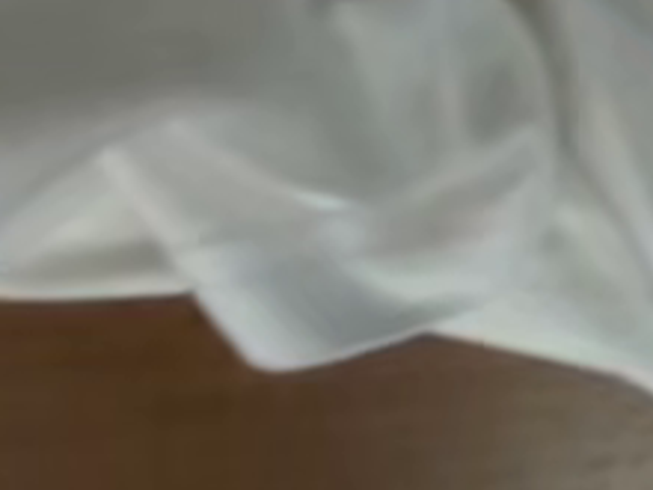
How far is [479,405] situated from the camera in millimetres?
176

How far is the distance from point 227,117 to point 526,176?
0.052 meters

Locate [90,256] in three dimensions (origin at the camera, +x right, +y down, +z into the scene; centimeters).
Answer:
(-3.8, 0.2, 16.2)

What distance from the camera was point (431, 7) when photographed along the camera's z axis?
0.158 metres

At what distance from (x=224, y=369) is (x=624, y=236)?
0.075 meters

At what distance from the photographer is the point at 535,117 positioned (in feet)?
0.539

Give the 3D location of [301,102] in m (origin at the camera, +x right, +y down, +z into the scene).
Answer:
(-0.004, -0.023, 0.160)

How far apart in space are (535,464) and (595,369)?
22 mm

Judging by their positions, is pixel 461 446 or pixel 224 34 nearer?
pixel 224 34

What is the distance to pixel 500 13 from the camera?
0.160 meters

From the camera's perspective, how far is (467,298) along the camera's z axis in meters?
0.171

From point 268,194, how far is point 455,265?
0.035m

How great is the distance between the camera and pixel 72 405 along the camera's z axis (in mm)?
167

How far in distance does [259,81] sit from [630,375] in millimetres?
87

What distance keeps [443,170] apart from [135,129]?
0.051 meters

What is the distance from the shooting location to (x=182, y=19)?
15.5cm

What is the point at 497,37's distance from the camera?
6.32 inches

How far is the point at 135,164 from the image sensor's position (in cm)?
15.9

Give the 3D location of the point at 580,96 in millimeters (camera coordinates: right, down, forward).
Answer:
(43, -25, 164)
